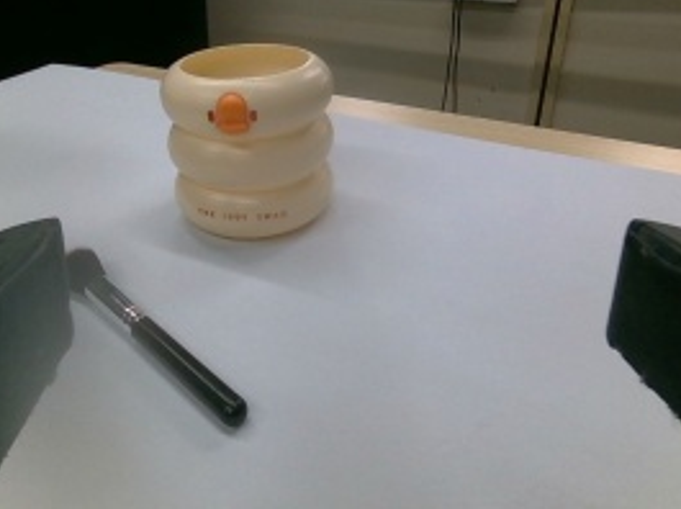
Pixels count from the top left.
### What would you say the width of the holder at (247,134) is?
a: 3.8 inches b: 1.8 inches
a: 3.8 inches

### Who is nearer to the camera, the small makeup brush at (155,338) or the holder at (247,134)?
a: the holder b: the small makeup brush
b: the small makeup brush

